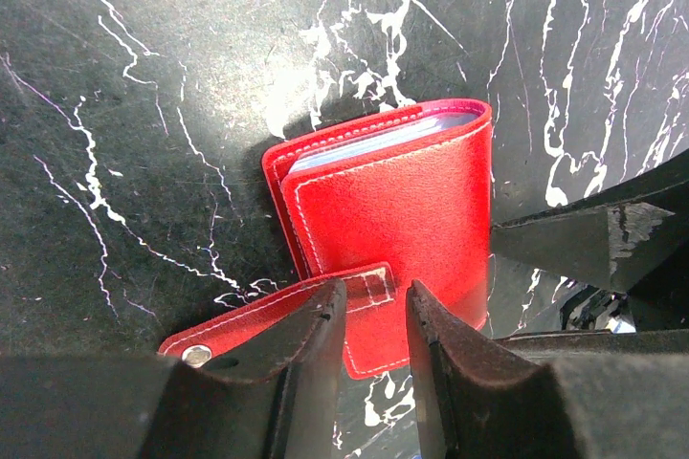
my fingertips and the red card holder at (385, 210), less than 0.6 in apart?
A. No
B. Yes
A.
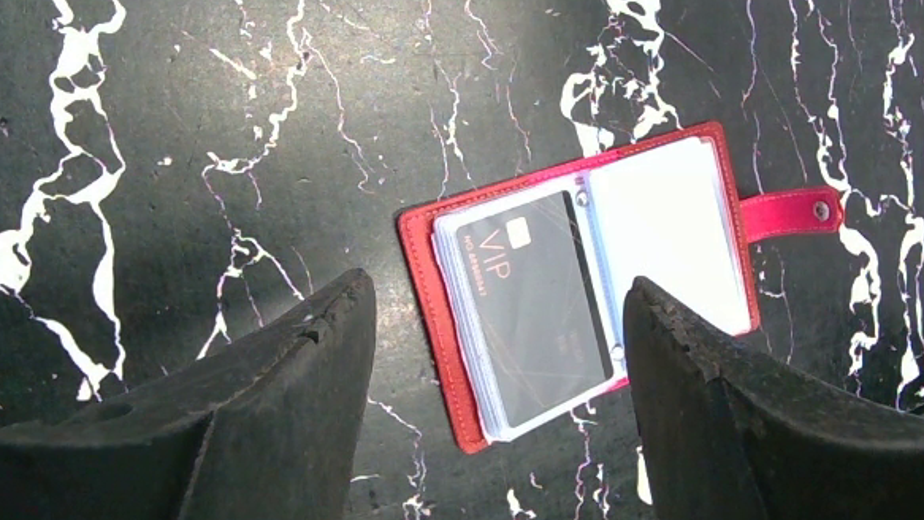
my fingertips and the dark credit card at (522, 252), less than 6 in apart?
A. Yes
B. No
A.
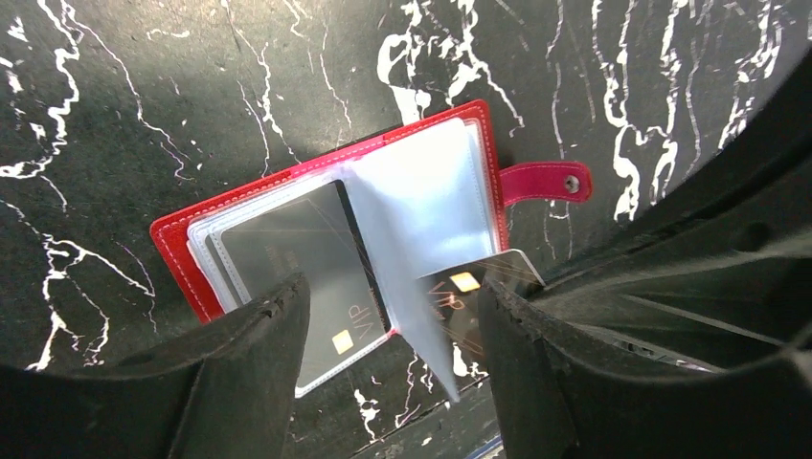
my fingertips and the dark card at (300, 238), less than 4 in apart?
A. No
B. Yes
B.
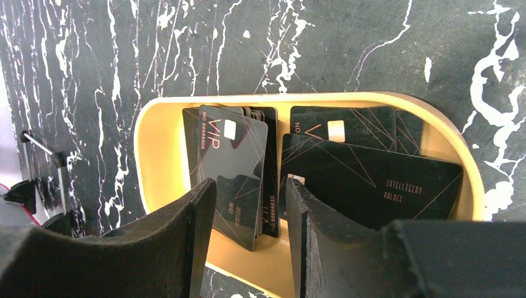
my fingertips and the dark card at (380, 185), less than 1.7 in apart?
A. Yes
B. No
B.
